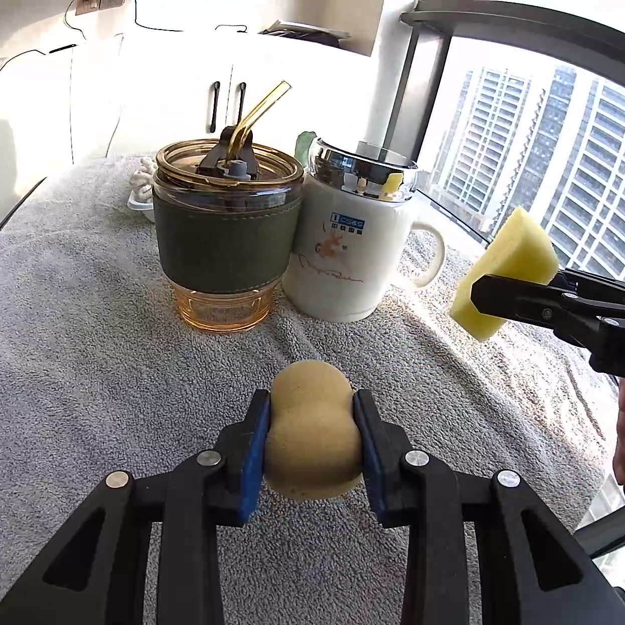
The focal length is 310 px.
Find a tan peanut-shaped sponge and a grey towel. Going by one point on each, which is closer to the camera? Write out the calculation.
Tan peanut-shaped sponge: pixel (312, 434), depth ≈ 9.4 cm
Grey towel: pixel (62, 351), depth ≈ 16.3 cm
Depths: 9.4 < 16.3
Answer: tan peanut-shaped sponge
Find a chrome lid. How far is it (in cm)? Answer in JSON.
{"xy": [348, 173], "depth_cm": 16.6}
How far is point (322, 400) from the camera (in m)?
0.107
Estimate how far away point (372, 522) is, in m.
0.130
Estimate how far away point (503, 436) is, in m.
0.178
